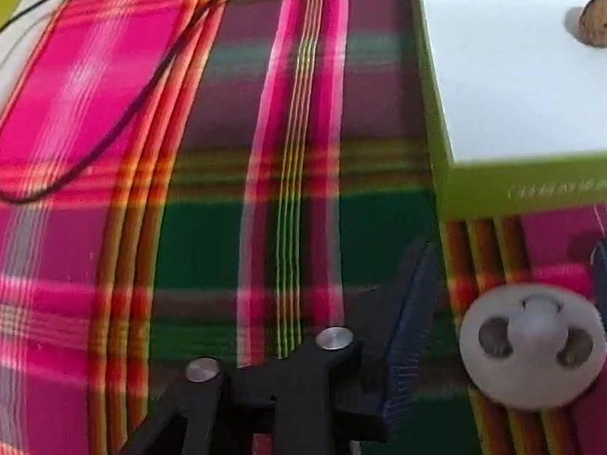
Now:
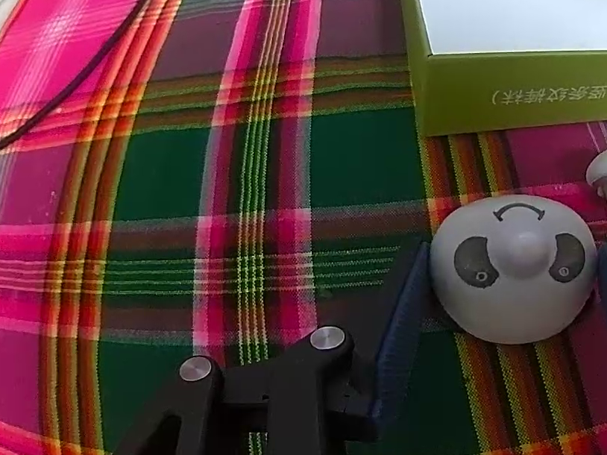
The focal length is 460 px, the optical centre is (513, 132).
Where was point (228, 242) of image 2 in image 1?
[267, 314]
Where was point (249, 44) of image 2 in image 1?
[275, 117]
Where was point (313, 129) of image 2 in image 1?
[341, 210]
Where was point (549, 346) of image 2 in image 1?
[554, 415]
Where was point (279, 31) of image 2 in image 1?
[303, 104]
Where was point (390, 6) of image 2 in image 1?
[410, 81]
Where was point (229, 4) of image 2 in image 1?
[253, 71]
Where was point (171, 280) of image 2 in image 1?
[214, 347]
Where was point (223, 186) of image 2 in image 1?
[258, 260]
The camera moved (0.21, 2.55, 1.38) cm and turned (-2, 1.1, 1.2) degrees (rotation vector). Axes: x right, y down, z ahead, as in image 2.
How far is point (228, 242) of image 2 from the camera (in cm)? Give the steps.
Same point in image 1: (267, 314)
Lens distortion: too large to triangulate
Depth ≈ 11.6 cm
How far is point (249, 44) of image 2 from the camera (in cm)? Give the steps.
Same point in image 1: (275, 117)
Lens distortion: too large to triangulate
Depth ≈ 16.3 cm
